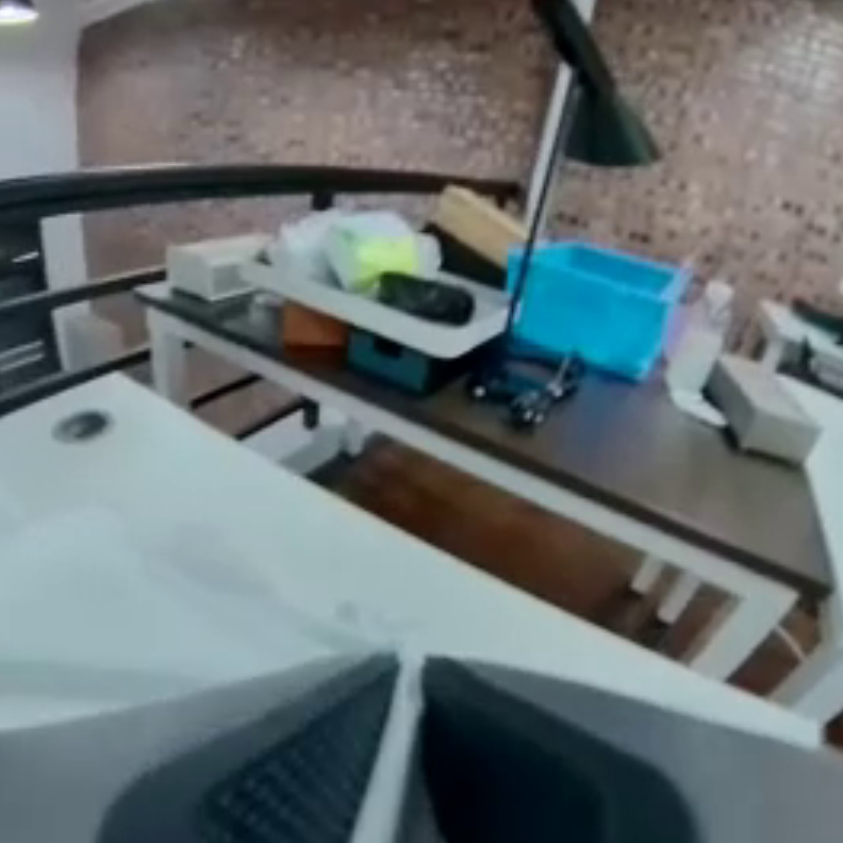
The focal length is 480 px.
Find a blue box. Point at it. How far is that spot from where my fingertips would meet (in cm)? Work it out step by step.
Where the fingertips would meet: pixel (380, 652), depth ≈ 10.7 cm
Blue box: pixel (608, 308), depth ≈ 75.4 cm
Ahead = object depth − fingertip depth = 75.4 − 10.7 = 64.7 cm
Right of the fingertips ≈ 33.8 cm
Down from the fingertips ≈ -25.2 cm
Total distance = √(ahead² + right² + down²) = √(64.7² + 33.8² + (-25.2)²) = 77.2 cm
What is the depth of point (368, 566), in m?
0.36
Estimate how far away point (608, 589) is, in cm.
138.2
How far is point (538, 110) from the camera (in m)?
2.25
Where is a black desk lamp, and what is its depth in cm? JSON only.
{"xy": [601, 132], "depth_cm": 52.3}
